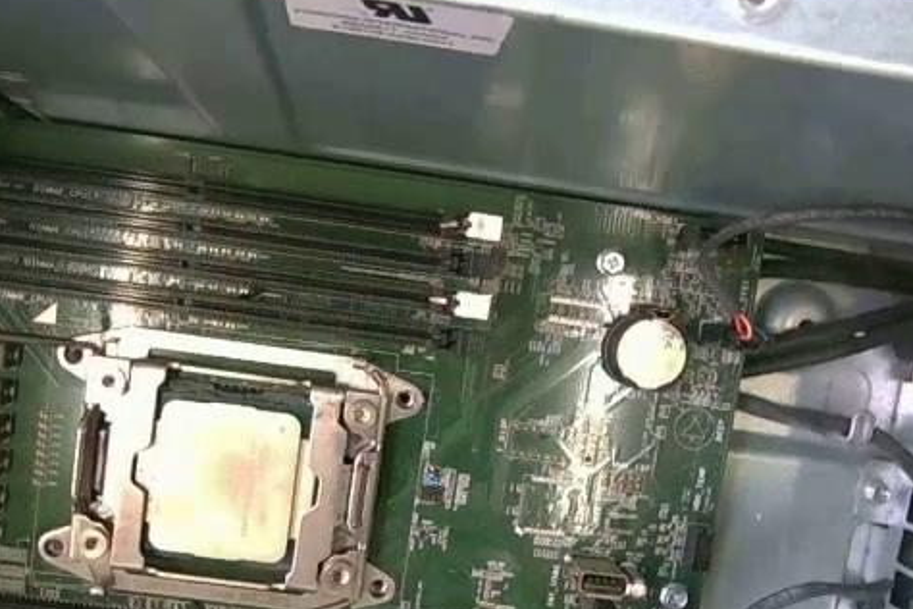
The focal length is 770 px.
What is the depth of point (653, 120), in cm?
13.3
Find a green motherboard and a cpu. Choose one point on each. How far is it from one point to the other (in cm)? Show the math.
Green motherboard: pixel (573, 457), depth ≈ 22.5 cm
Cpu: pixel (220, 480), depth ≈ 21.3 cm
Offset in the image plane ≈ 10.1 cm
Depth offset = 22.5 - 21.3 = 1.2 cm
Distance = √(offset in the image plane² + depth offset²) = √(10.1² + 1.2²) = 10.2 cm
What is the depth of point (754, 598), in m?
0.24
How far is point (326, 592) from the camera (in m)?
0.22
